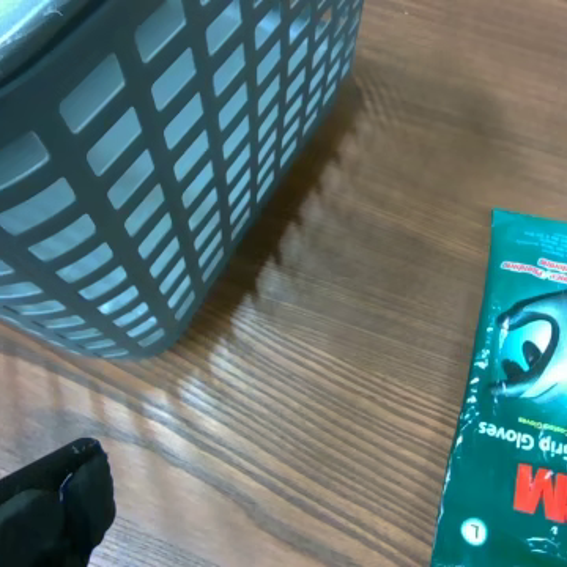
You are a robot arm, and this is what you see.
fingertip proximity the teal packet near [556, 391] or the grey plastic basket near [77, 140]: the grey plastic basket
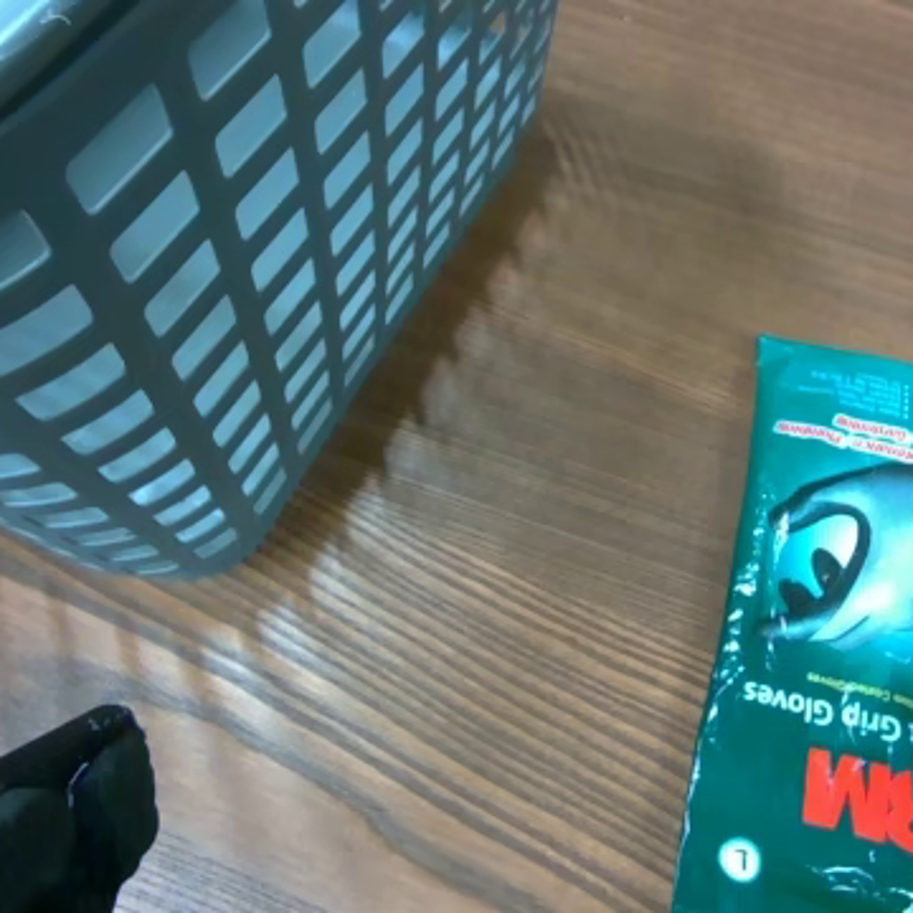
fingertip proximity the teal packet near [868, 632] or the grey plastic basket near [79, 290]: the grey plastic basket
